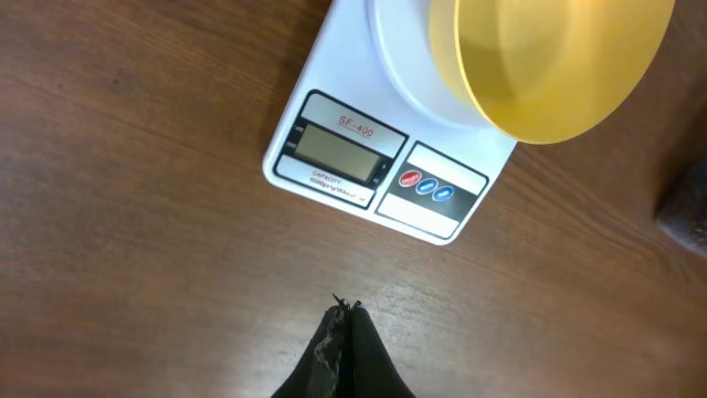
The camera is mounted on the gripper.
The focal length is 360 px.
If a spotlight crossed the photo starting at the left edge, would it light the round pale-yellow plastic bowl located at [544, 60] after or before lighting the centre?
after
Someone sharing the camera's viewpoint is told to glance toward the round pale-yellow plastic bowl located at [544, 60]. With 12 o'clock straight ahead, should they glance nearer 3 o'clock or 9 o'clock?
3 o'clock
